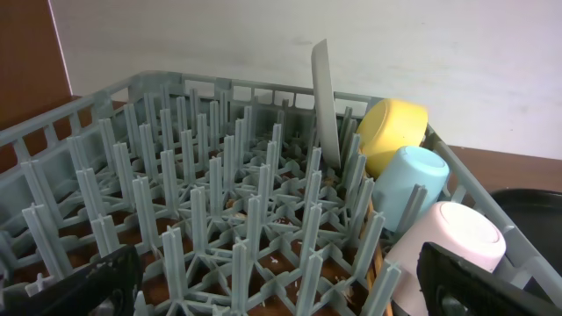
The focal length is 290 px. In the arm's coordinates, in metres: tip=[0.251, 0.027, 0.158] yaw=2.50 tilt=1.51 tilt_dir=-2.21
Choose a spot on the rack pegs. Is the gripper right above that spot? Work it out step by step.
Rack pegs: at (219, 202)
Spot straight below the gripper: below the image
Error right in the image ≈ -0.058 m
Error up in the image ≈ 0.189 m
Image right, in the arm's axes = (cos(yaw), sin(yaw)) = (cos(2.50), sin(2.50)) = (-0.801, 0.598)
Image up, in the arm's axes = (-sin(yaw), cos(yaw)) = (-0.598, -0.801)
Move = error right × image right + error up × image up = -0.058 × (-0.801, 0.598) + 0.189 × (-0.598, -0.801) = (-0.067, -0.186) m
Goal = tip + move = (0.251, 0.027) + (-0.067, -0.186) = (0.184, -0.159) m
Distance to move = √((-0.067)² + (-0.186)²) = 0.198 m
Lined up (within 0.02 m)? 0.198 ≥ 0.02, so no
